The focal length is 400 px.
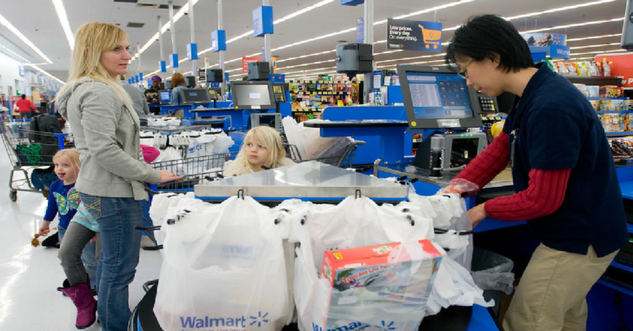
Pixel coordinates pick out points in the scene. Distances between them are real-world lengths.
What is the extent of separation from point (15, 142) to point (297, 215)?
5155 millimetres

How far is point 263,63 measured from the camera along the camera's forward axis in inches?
218

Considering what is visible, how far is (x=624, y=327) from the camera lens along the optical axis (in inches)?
92.4

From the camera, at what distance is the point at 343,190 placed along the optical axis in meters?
1.15

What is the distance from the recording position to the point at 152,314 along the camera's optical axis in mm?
1258

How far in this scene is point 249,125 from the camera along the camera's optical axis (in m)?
4.78

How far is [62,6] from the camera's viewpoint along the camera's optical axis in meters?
12.1

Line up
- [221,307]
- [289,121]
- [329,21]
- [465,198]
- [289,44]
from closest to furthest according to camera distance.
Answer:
[221,307]
[465,198]
[289,121]
[329,21]
[289,44]

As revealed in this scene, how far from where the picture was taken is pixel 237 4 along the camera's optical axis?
38.2 ft

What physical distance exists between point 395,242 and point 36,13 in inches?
625

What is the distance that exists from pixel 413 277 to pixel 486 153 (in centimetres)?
91

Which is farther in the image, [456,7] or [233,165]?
[456,7]

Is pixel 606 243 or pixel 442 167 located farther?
pixel 442 167

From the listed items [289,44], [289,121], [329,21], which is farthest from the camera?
[289,44]

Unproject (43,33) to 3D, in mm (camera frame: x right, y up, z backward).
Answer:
(-11279, 5468, -16375)

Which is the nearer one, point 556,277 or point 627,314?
point 556,277

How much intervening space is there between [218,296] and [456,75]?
177 centimetres

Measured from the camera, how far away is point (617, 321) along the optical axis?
233 cm

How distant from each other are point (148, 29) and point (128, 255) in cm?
1620

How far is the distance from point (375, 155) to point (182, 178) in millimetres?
1417

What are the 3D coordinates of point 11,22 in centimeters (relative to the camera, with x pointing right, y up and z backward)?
(-1097, 517, -1425)

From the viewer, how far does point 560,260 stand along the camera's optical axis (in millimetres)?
1349

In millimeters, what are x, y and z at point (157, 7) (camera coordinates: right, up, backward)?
(-4871, 4858, -12148)
